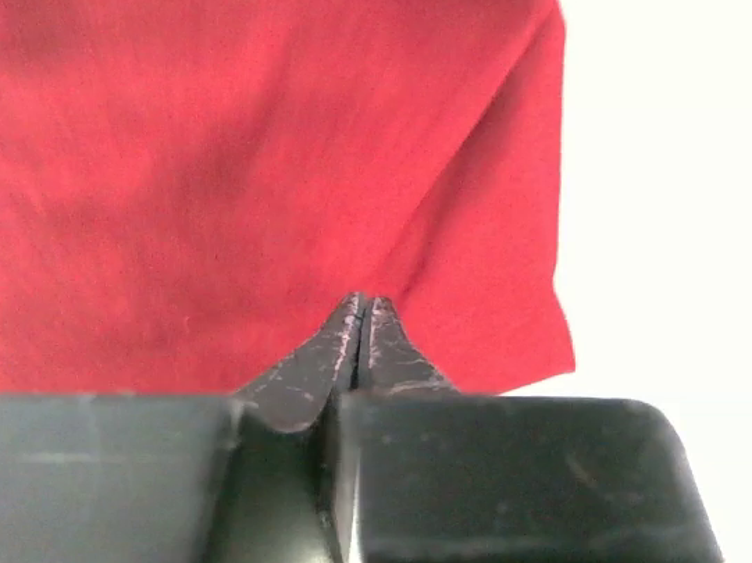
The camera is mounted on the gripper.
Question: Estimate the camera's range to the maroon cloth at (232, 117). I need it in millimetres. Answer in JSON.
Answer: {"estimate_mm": 180}

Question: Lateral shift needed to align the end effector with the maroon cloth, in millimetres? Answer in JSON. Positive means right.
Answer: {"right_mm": -46}

